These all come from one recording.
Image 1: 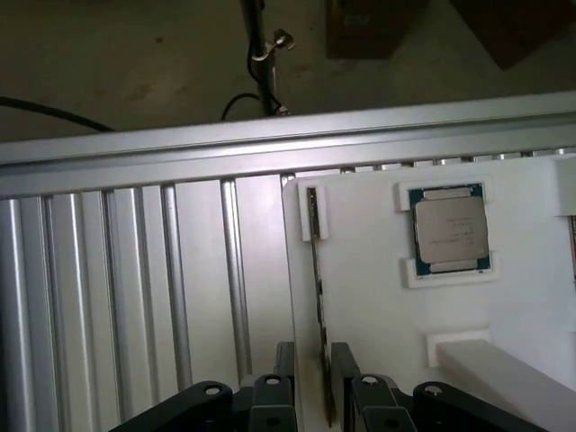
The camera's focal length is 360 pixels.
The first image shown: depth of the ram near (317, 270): 20.0 cm.
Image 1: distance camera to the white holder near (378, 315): 22.2 cm.
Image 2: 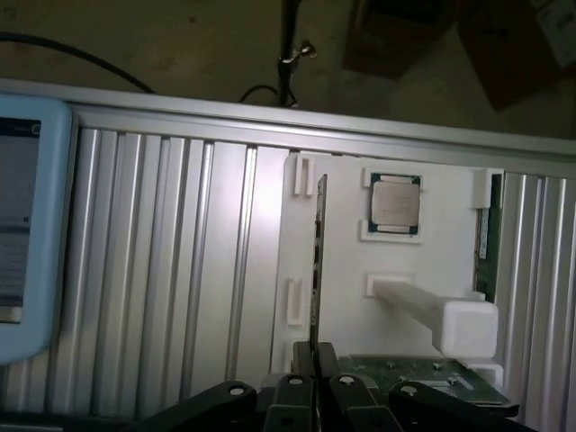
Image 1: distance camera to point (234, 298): 23.3 cm.
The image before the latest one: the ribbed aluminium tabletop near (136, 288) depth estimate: 23.0 cm.
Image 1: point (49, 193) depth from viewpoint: 23.1 cm.
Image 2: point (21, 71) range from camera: 116.7 cm.
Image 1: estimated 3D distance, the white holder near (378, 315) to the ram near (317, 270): 5.6 cm.
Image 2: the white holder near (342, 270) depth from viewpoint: 32.2 cm.
